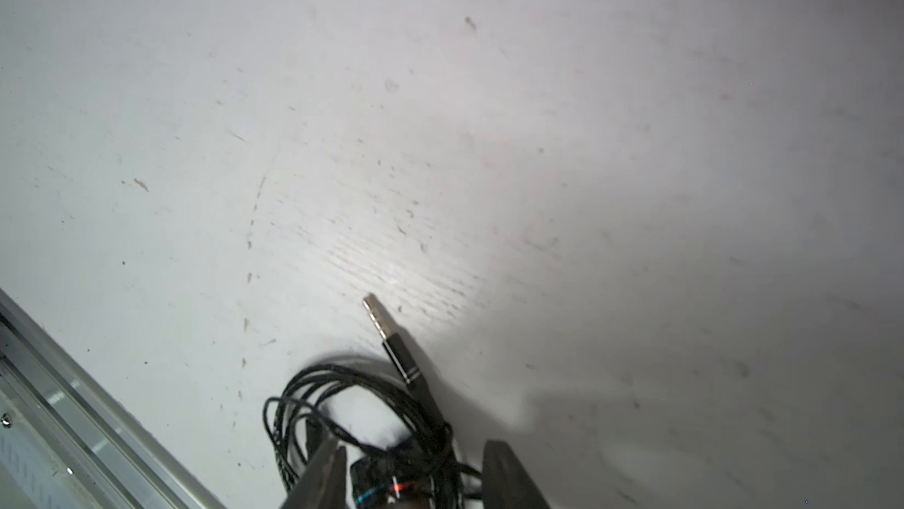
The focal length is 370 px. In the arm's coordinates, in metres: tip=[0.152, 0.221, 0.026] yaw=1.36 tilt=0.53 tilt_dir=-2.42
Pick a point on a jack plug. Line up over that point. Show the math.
Jack plug: at (394, 336)
Going straight down, the gripper lands at: (431, 426)
Gap right in the picture ≈ -0.015 m
Gap up in the picture ≈ 0.022 m
Picture right, in the arm's axes = (cos(yaw), sin(yaw)) = (cos(1.36), sin(1.36)) = (0.209, 0.978)
Picture up, in the arm's axes = (-sin(yaw), cos(yaw)) = (-0.978, 0.209)
Move = gap right · picture right + gap up · picture up = -0.015 · (0.209, 0.978) + 0.022 · (-0.978, 0.209) = (-0.025, -0.010) m
New position = tip + move = (0.152, 0.221) + (-0.025, -0.010) = (0.127, 0.211) m
Distance to move = √((-0.025)² + (-0.010)²) = 0.027 m
Lined up to begin with (within 0.02 m)? 0.027 ≥ 0.02, so no
